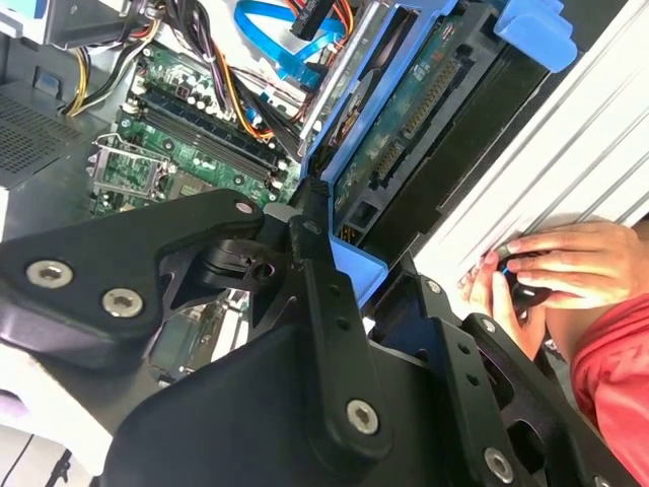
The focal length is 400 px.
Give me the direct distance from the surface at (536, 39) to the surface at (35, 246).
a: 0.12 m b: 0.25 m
a

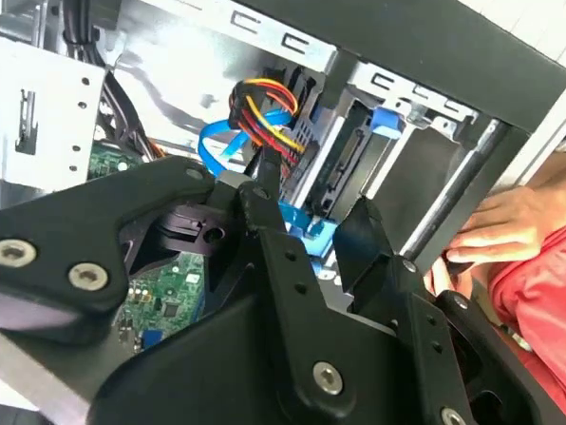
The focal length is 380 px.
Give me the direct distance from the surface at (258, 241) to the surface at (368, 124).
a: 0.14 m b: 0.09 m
a

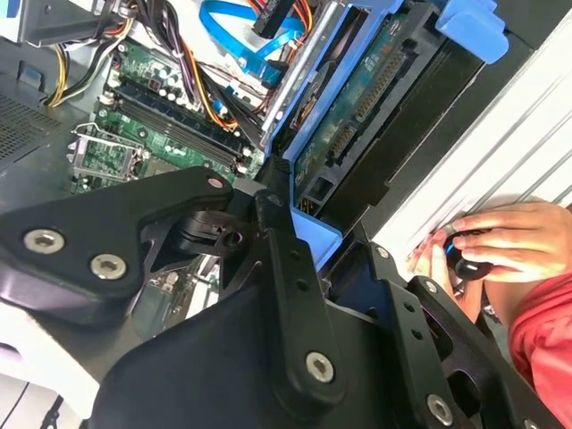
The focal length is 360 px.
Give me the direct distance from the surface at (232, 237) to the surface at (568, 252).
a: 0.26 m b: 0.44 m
b

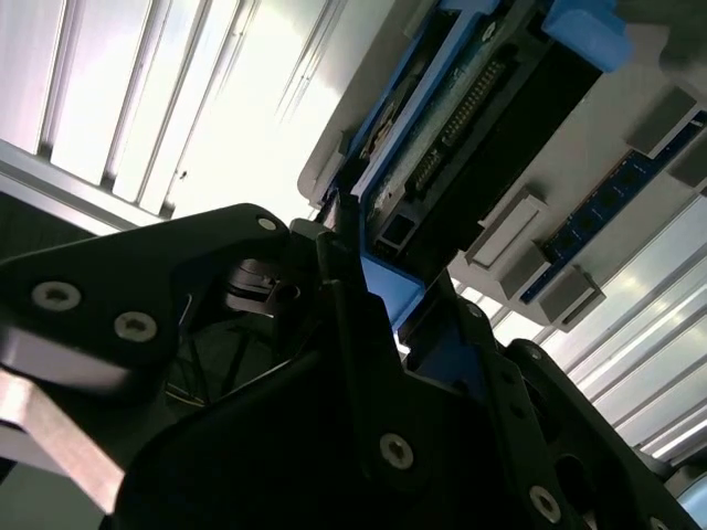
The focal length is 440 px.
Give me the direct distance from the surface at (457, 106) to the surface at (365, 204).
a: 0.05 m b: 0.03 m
a

